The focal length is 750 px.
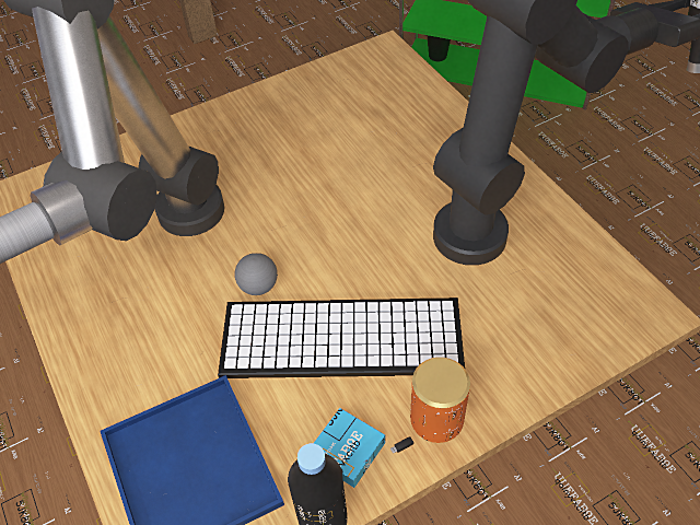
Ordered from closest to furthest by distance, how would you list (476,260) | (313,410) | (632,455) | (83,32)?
(83,32) < (313,410) < (476,260) < (632,455)

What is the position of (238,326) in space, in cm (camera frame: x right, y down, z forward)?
(-16.8, 9.7, 113.7)

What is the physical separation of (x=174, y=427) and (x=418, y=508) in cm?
83.9

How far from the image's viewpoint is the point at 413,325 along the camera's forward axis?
1.125 metres

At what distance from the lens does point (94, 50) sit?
86.4 cm

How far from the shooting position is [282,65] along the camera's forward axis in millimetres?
2738

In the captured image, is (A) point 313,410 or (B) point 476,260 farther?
(B) point 476,260

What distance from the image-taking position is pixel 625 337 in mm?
1118

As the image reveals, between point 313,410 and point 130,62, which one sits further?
point 313,410

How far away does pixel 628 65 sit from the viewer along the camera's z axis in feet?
8.727

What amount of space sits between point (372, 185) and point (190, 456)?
22.29 inches

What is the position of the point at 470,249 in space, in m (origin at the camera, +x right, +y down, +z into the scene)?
(0.191, -0.020, 1.187)

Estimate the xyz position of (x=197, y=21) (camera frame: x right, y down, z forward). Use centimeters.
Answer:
(-56.2, -88.9, 277.3)

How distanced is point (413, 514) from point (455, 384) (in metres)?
0.855

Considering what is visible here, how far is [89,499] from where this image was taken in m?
1.756

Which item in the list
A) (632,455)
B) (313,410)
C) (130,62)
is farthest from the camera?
(632,455)

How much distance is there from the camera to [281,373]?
1.088 metres

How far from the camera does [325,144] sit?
1.401 meters

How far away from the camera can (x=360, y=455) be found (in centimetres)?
99.1

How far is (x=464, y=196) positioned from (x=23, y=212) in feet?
1.967

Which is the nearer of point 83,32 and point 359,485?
point 83,32

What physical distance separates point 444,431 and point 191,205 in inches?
22.11

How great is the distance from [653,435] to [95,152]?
1.485 m
